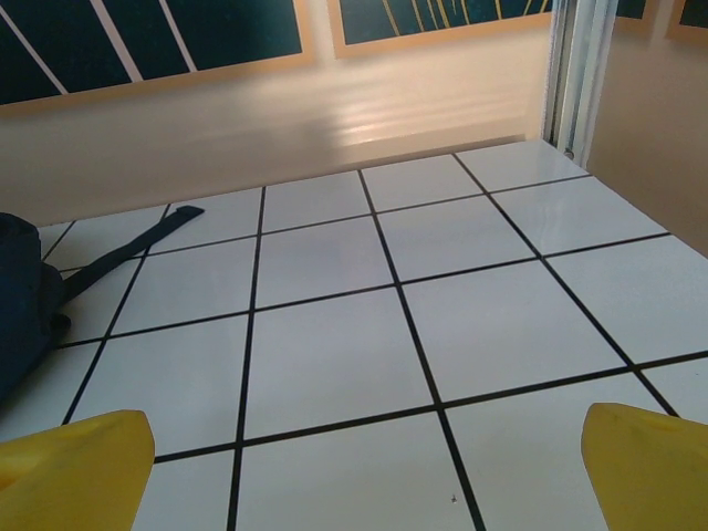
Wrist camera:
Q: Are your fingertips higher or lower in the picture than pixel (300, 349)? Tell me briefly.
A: In the picture, the fingertips appear lower than pixel (300, 349).
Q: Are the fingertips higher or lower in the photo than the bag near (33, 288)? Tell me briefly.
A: In the photo, the fingertips appear lower than the bag near (33, 288).
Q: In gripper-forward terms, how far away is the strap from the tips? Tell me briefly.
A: 25.7 cm forward.
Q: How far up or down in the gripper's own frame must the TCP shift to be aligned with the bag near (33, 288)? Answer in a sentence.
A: Move the gripper 5.5 cm down.
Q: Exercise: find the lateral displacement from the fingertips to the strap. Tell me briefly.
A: About 21.5 cm to the left.
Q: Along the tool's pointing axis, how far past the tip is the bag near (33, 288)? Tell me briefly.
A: About 16.2 cm.
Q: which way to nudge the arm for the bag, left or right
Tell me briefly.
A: left
